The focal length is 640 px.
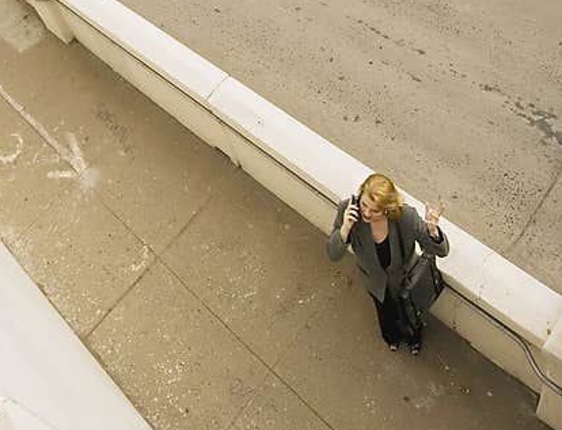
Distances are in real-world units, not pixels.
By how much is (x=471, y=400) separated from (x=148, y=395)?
8.12 feet

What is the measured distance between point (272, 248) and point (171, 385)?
1.37 meters

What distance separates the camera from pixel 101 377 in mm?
5196

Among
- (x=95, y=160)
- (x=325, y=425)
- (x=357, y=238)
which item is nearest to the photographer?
(x=357, y=238)

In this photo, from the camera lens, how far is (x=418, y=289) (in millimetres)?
4203

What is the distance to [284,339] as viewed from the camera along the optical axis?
5205 millimetres

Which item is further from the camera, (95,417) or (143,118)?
(143,118)

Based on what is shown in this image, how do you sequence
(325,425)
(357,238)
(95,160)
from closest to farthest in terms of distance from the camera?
(357,238) → (325,425) → (95,160)

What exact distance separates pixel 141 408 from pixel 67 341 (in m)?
0.82

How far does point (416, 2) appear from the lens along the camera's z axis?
7.17 m

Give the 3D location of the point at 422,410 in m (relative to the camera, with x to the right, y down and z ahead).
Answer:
(1.05, 1.42, 4.67)

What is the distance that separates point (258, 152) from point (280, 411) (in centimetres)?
210

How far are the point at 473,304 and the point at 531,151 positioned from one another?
2.13 meters

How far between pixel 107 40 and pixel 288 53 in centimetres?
188

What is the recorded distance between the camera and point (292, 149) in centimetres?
485

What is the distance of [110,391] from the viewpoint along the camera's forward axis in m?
5.09

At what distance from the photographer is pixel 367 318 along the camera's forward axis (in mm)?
5129

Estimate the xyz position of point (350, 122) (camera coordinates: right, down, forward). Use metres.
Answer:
(0.71, -0.93, 6.32)

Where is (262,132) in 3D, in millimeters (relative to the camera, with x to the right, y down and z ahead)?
(-128, -651, 5010)

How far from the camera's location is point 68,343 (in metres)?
5.32

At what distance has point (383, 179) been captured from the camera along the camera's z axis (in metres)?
3.78

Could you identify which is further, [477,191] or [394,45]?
[394,45]

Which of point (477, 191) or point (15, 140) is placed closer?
point (477, 191)
